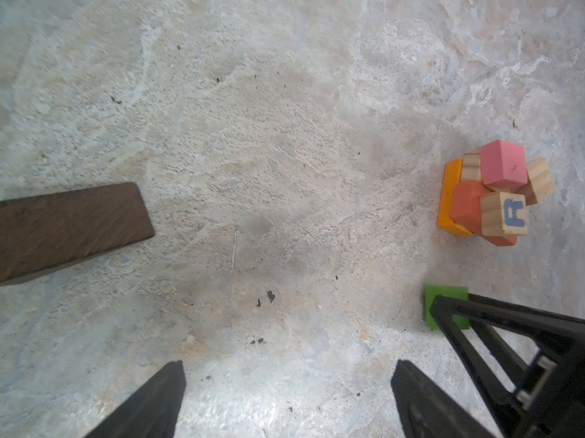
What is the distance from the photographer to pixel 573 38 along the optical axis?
1.177ft

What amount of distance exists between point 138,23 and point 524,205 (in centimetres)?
28.8

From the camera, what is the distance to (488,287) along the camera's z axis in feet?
0.759

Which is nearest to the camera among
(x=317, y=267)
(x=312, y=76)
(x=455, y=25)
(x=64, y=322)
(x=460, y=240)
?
(x=64, y=322)

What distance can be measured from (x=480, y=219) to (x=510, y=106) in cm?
17.5

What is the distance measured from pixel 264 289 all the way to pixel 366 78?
6.97 inches

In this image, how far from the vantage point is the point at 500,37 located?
29.1cm

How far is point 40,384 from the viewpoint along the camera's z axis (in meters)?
0.108

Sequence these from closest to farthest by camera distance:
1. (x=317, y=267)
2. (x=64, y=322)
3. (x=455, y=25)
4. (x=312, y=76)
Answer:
1. (x=64, y=322)
2. (x=317, y=267)
3. (x=312, y=76)
4. (x=455, y=25)

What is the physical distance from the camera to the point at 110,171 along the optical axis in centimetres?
13.1

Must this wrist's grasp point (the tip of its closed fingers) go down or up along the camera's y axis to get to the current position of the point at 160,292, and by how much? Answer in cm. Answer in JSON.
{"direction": "up", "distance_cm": 1.8}

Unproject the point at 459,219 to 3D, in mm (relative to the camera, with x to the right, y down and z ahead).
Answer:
(133, 1, 198)

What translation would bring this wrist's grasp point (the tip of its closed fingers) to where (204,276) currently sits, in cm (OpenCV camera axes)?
(-4.9, -2.4, 5.0)

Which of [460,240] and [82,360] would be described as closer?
[82,360]

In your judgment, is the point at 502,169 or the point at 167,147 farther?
the point at 502,169

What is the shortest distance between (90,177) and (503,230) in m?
0.264

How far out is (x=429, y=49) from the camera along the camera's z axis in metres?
0.242

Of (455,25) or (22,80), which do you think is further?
(455,25)

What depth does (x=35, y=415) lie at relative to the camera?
0.347ft

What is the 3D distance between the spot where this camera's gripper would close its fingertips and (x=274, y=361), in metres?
0.064

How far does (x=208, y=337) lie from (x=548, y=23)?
1.709 feet

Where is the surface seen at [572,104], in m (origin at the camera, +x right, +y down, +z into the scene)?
(0.367, -0.140, 0.336)

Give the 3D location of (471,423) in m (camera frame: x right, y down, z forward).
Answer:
(0.047, 0.050, 0.062)

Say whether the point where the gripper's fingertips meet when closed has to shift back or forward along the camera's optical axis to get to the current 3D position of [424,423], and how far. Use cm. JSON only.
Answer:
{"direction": "back", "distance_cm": 1.8}

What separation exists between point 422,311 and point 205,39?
24.2 centimetres

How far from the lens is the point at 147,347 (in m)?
0.126

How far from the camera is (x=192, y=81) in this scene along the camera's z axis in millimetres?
154
